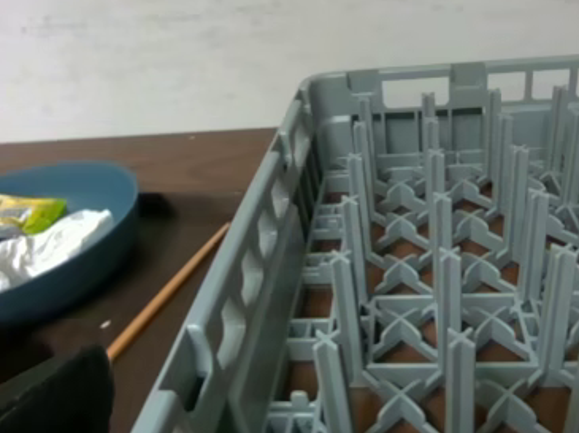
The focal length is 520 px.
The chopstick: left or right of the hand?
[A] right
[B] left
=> [B]
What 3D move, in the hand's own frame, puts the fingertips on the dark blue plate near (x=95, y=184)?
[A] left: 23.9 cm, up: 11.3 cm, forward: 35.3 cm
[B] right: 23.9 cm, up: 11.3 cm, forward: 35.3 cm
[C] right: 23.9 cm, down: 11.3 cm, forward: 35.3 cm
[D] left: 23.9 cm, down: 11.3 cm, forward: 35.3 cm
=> [D]
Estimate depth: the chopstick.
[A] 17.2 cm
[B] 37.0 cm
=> [B]
